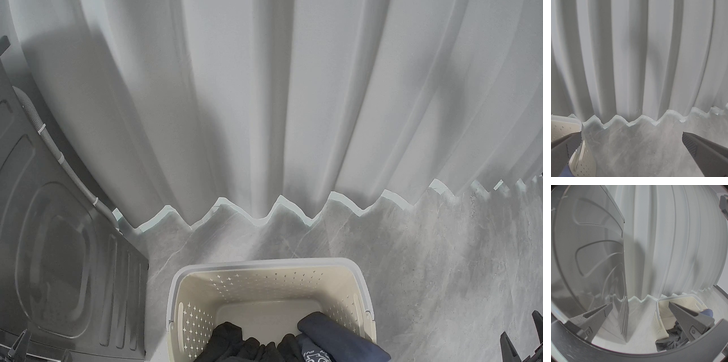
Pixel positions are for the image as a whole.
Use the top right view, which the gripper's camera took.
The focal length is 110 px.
camera-to-spot at pixel (606, 140) distance (m): 0.68
the spot at pixel (616, 14) distance from viewpoint (m): 0.48
camera depth of the spot at pixel (592, 144) (m): 0.64
the spot at pixel (631, 105) range from camera (m): 0.74
the spot at pixel (676, 70) z-depth (m): 0.73
the spot at pixel (631, 105) / the spot at pixel (676, 70) distance (m): 0.39
the spot at pixel (594, 76) → the spot at pixel (606, 140) length (m): 0.44
